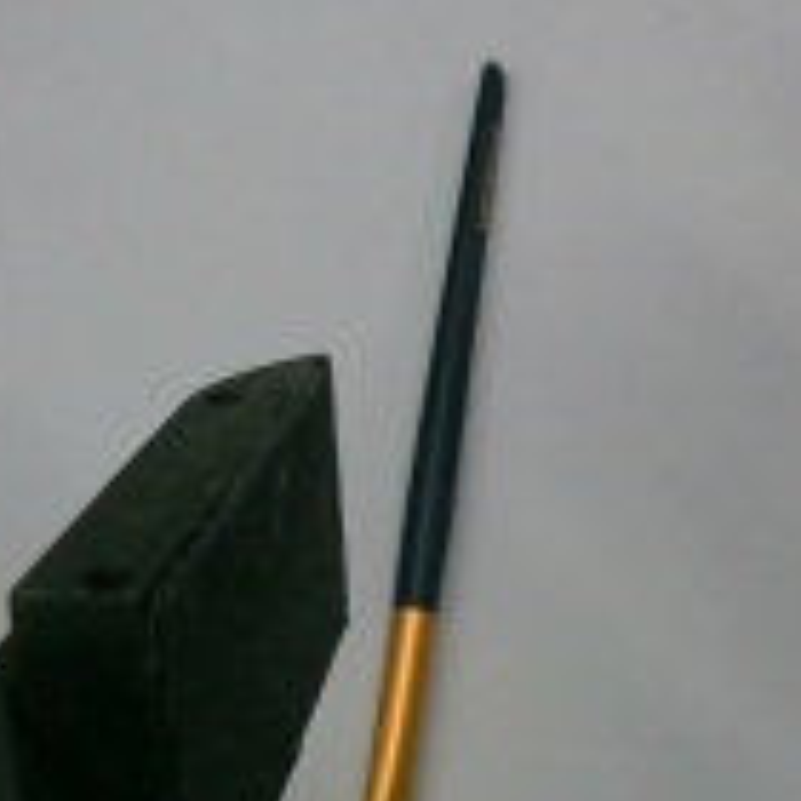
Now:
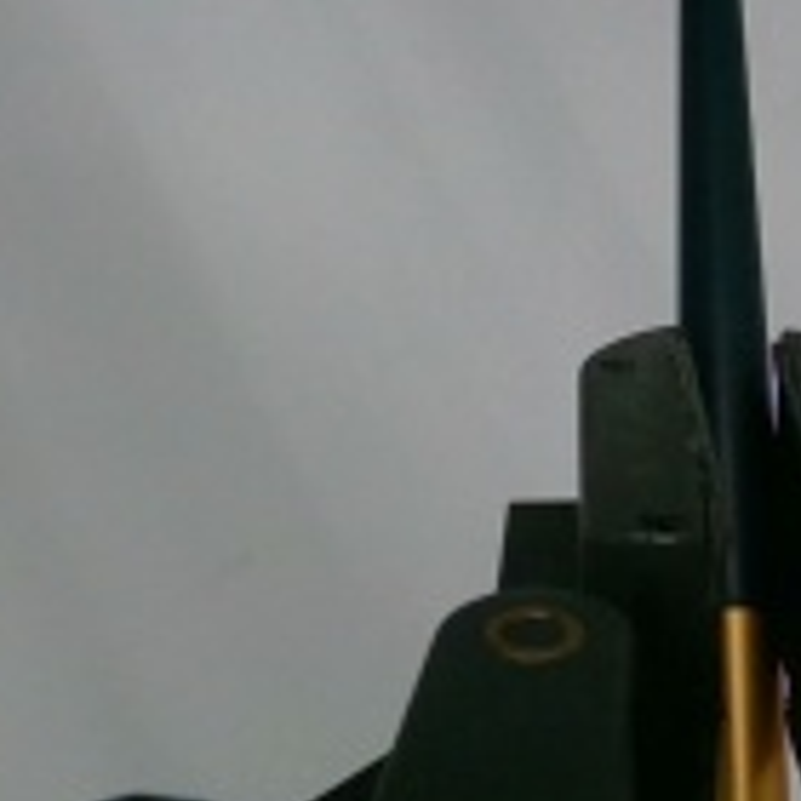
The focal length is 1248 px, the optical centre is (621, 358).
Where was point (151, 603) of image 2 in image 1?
out of view
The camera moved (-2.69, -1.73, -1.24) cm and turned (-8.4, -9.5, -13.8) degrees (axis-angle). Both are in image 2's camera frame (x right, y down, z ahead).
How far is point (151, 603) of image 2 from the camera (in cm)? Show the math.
In image 1: out of view, so can't triangulate
Depth ≈ 22.1 cm
